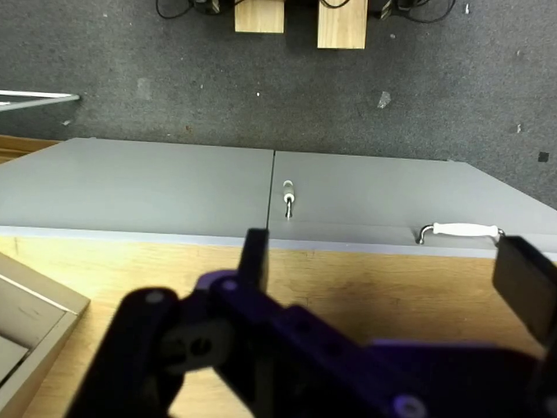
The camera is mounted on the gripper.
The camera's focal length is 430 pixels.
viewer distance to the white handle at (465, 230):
66.1 centimeters.
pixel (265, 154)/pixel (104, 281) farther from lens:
Pixel (265, 154).
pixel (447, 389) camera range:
8.6 centimeters.
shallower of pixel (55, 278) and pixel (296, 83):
Pixel (55, 278).
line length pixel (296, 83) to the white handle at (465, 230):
94.5 centimeters.
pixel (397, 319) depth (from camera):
61.2 centimeters.
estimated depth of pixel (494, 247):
63.2 centimeters.
